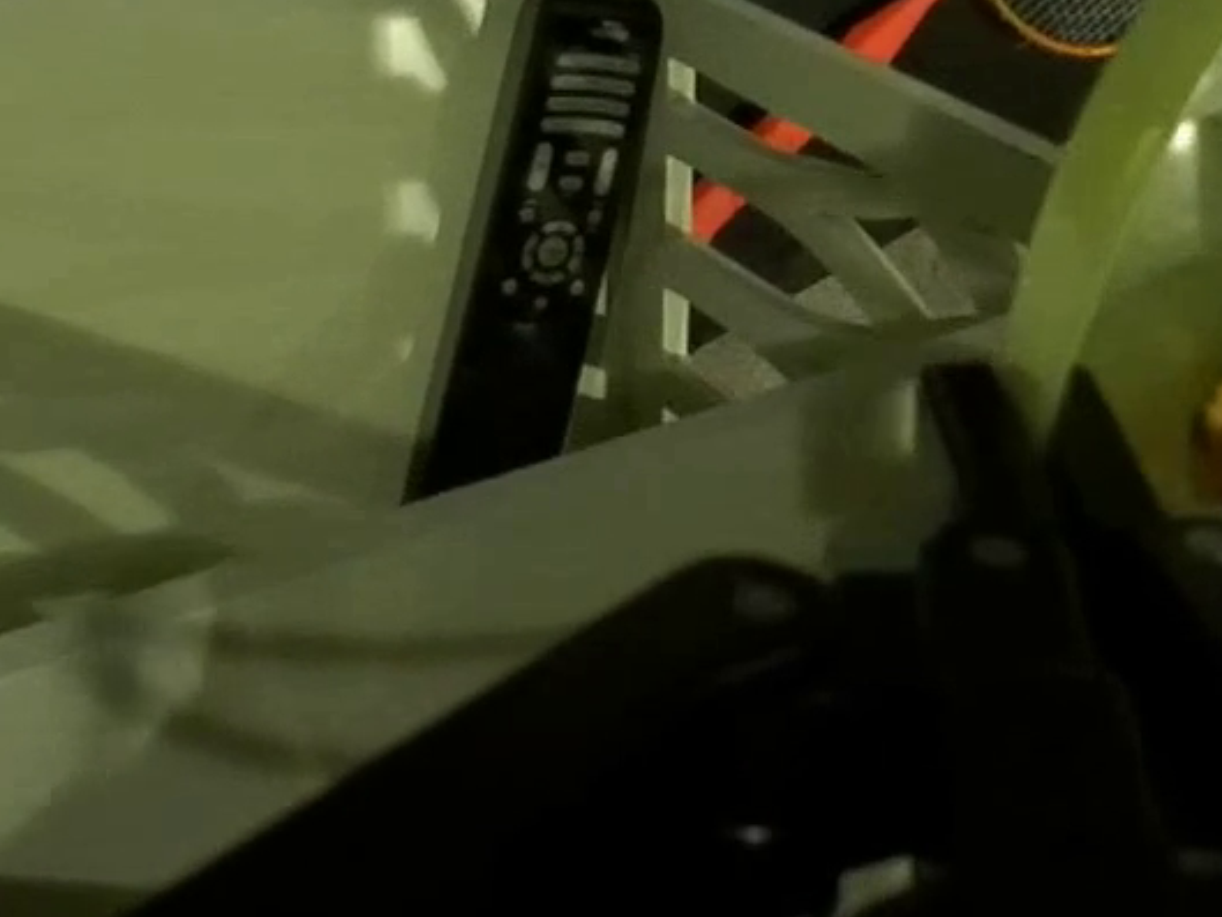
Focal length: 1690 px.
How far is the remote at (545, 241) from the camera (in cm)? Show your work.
Real size ≈ 5.3 cm
Opposite edges: (478, 225), (613, 258)
Size in the image = sqrt((613 - 478)^2 + (258 - 225)^2) = 139 px
Distance = focal length * real size / size in the image = 1690 * 5.3 / 139 = 64.4 cm
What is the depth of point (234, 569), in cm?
31.4
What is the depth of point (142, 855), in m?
0.31
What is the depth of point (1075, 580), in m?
0.13
